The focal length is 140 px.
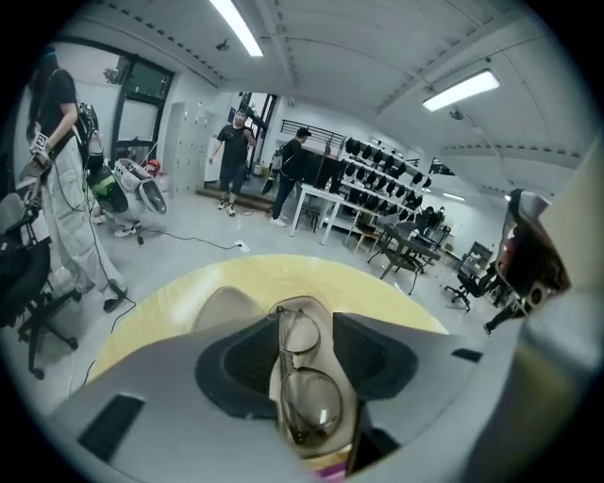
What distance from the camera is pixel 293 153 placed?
182.4cm

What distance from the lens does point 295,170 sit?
1847 millimetres

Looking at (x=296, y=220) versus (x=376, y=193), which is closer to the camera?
(x=296, y=220)

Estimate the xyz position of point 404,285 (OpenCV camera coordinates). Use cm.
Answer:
(146.1, 63.2, 176.8)

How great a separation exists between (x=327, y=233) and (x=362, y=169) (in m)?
1.467

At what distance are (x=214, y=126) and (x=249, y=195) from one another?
1.789 m

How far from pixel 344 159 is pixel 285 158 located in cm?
112.4

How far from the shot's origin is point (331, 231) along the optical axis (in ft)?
9.294

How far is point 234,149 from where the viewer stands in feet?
5.987

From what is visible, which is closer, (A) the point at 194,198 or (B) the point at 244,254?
(B) the point at 244,254

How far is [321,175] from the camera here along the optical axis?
1.918 meters

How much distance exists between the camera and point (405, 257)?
5.635 feet

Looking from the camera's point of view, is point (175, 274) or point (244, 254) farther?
point (244, 254)

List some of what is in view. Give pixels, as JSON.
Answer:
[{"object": "open glasses case", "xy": [226, 305]}]

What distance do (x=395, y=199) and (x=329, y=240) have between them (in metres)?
1.636

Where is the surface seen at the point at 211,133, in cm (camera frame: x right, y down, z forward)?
(-197.6, -234.2, 229.8)

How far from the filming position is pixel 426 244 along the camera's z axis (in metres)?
1.355

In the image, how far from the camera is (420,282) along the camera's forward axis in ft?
6.368
